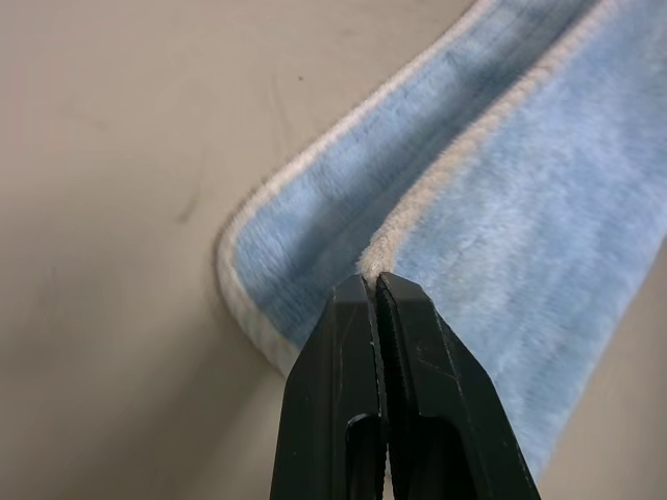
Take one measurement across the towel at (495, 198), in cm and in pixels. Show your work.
Actual span ≈ 12.8 cm
Edge pixels: (343, 118), (644, 276)
Apparent span = √((644 - 343)² + (276 - 118)²) = 340 px
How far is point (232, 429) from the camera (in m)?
0.119
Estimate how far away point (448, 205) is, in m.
0.126
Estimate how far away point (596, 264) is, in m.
0.144
